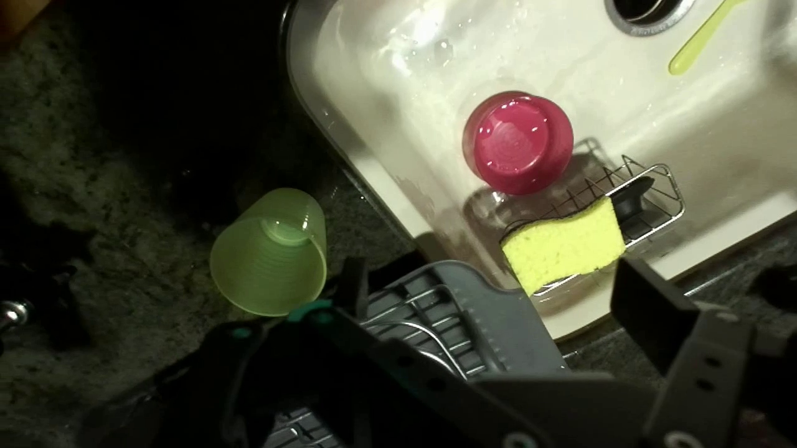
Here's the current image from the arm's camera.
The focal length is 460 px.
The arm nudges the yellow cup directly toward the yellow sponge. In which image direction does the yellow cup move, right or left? Right
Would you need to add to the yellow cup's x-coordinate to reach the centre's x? Yes
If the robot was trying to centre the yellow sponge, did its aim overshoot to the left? Yes
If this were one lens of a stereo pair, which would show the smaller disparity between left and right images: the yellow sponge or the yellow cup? The yellow sponge
